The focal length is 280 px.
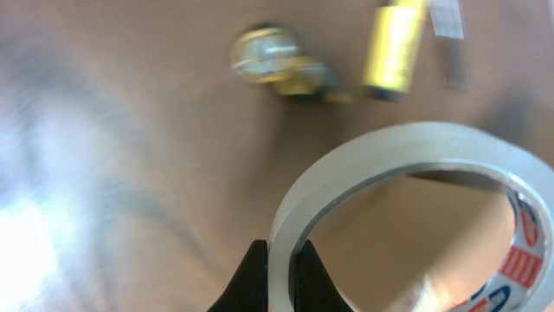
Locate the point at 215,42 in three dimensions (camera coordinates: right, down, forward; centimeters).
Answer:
(-4.8, -8.6, 21.1)

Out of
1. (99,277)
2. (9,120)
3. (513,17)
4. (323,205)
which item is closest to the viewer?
(323,205)

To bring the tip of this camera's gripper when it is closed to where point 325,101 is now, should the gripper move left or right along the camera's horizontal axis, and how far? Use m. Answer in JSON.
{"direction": "right", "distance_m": 0.043}

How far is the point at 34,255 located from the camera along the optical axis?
0.180 metres

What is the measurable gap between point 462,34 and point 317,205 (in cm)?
33.2

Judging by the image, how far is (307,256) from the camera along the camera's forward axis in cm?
7.9

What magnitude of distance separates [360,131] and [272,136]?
9.0 centimetres

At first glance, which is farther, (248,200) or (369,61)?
(369,61)

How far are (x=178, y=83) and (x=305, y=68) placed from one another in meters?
0.104

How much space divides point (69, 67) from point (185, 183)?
10.6 centimetres

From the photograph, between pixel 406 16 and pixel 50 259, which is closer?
pixel 50 259

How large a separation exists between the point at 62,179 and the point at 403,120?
0.294m

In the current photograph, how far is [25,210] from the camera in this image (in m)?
0.176

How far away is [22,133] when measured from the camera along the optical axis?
6.79 inches

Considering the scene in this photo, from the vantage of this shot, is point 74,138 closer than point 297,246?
No

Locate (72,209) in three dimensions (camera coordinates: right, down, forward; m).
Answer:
(-0.138, 0.035, 0.185)

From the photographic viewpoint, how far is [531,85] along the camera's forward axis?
366 mm

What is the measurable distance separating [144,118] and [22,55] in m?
0.076

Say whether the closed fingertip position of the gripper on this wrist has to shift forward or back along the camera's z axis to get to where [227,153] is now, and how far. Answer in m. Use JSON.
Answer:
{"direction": "forward", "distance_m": 0.127}

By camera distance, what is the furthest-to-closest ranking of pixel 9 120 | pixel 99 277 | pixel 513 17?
pixel 513 17 → pixel 99 277 → pixel 9 120

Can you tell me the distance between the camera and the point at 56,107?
0.178 m

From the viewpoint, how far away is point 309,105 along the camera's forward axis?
0.246 m

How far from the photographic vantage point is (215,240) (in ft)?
0.735

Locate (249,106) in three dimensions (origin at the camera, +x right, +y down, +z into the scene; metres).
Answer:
(-0.024, -0.040, 0.226)

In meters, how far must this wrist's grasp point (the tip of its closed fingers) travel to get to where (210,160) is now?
0.136

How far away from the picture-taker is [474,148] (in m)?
0.085

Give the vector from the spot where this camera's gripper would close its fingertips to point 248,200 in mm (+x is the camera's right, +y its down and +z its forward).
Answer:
(-24, 2, 137)
